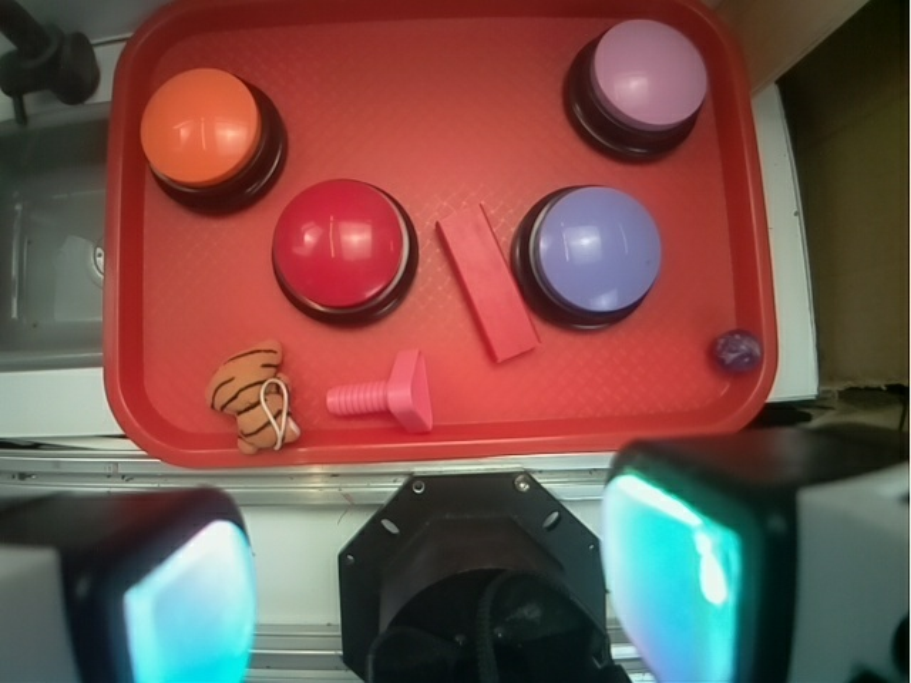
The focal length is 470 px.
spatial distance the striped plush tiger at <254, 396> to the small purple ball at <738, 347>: 11.2 inches
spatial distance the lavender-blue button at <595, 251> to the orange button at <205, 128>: 9.0 inches
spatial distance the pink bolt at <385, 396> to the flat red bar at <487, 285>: 3.4 inches
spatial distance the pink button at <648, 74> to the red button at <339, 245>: 8.1 inches
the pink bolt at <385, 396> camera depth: 10.3 inches
